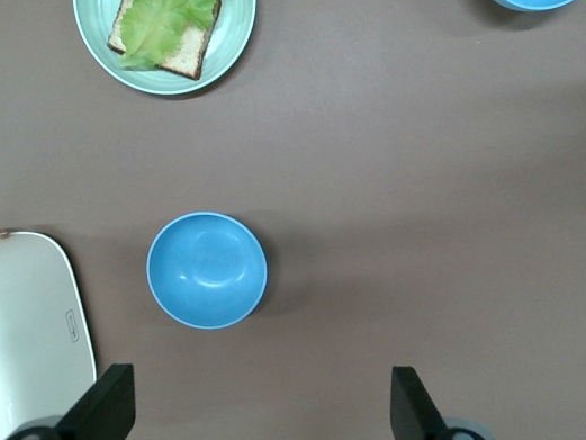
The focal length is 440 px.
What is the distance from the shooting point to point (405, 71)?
0.494 meters

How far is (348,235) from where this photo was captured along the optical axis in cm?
52.9

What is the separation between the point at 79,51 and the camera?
49.8 centimetres

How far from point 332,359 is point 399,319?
100 mm

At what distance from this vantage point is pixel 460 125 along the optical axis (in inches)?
19.82

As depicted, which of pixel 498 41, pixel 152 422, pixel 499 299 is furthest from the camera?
pixel 152 422

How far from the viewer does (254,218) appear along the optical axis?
528 millimetres

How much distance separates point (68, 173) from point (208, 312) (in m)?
0.239

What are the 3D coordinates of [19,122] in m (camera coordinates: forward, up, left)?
(0.514, 0.117, 0.327)

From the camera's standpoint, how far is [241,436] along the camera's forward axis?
1.905 ft

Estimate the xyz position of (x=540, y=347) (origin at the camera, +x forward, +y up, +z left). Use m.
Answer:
(0.549, -0.160, -0.312)

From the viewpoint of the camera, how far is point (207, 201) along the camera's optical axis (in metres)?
0.526

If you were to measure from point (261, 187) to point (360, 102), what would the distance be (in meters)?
0.152

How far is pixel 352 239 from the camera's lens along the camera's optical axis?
530mm

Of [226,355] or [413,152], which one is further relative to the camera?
[226,355]

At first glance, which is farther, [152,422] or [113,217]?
[152,422]

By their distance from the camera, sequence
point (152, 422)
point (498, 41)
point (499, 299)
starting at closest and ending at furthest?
point (498, 41) → point (499, 299) → point (152, 422)

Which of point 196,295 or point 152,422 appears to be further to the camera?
point 152,422

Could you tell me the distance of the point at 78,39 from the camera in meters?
0.496

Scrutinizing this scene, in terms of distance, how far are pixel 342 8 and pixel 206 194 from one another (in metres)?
0.265

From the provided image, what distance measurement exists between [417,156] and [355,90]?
106mm

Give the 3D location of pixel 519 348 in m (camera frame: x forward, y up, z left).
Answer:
(0.550, -0.162, -0.285)

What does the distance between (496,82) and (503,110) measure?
33mm
